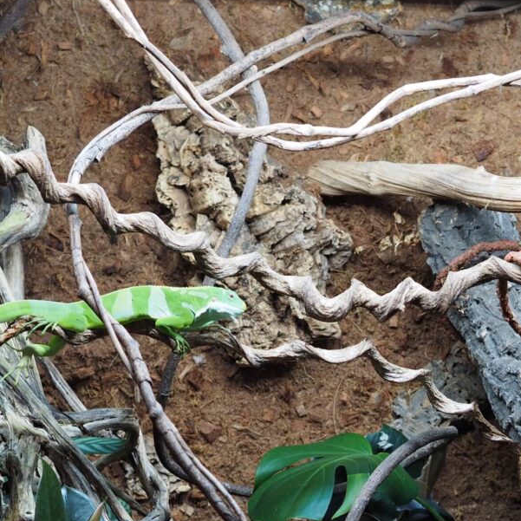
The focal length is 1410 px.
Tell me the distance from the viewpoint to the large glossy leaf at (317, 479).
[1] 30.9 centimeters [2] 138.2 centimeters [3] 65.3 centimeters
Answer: 2
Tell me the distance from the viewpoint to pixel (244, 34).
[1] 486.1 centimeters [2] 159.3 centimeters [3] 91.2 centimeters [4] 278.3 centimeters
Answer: 2
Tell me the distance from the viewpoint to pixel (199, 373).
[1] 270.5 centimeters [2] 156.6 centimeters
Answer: 2
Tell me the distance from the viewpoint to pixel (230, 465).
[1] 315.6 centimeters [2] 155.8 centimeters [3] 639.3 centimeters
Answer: 2
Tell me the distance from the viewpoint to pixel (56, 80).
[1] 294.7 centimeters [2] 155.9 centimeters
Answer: 2
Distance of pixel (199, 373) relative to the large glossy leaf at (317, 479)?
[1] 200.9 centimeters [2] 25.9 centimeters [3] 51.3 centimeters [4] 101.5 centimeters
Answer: 2
